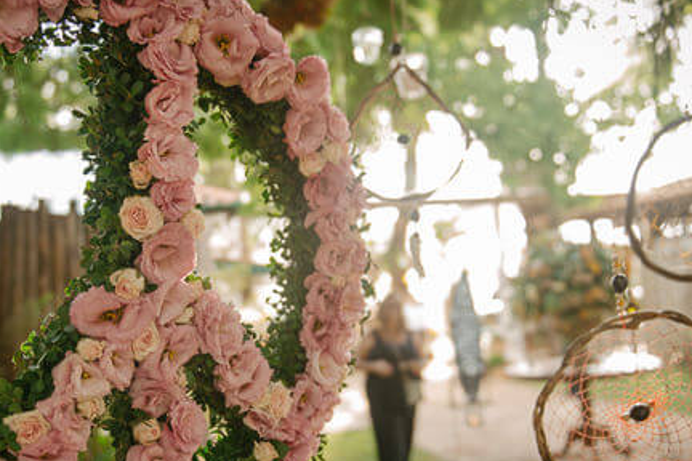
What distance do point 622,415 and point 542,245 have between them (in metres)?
4.06

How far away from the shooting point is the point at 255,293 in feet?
26.9

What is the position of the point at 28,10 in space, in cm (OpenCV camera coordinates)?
(-72, -50, 135)

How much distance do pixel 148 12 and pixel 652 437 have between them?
6.12 ft

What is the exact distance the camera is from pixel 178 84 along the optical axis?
5.01 ft

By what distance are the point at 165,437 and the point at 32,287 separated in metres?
3.56

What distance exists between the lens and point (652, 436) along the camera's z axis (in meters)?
1.88

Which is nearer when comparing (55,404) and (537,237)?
(55,404)

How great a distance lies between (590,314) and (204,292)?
454cm

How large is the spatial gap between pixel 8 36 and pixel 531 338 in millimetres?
6169

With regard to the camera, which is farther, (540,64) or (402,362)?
(402,362)

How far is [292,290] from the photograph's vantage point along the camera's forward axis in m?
1.79

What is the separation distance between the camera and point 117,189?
57.5 inches

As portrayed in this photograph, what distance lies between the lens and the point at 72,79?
15.5ft

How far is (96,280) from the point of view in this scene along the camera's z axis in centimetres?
140

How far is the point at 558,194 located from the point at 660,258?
329cm

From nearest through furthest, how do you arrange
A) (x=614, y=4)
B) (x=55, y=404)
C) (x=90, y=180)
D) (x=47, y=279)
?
(x=55, y=404) < (x=90, y=180) < (x=614, y=4) < (x=47, y=279)

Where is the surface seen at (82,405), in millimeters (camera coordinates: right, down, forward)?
(-591, 394, 1291)

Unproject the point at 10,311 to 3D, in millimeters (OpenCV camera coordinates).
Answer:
(-2461, 590, 4204)

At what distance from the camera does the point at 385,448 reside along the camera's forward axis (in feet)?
16.7

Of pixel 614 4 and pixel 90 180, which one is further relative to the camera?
pixel 614 4

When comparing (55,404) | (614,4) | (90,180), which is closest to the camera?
(55,404)

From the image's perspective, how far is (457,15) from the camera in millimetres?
4481
